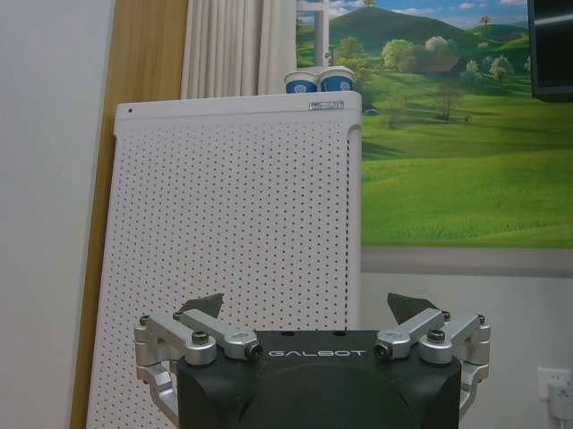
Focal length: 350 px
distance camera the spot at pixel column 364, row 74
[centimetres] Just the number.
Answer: 120.6
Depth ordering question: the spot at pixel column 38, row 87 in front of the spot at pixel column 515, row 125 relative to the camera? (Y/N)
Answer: Y.
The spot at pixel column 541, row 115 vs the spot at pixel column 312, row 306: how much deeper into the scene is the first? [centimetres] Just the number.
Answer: 42.2
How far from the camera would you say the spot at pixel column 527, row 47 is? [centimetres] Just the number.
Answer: 112.3
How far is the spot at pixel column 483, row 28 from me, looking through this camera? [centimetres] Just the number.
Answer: 115.5
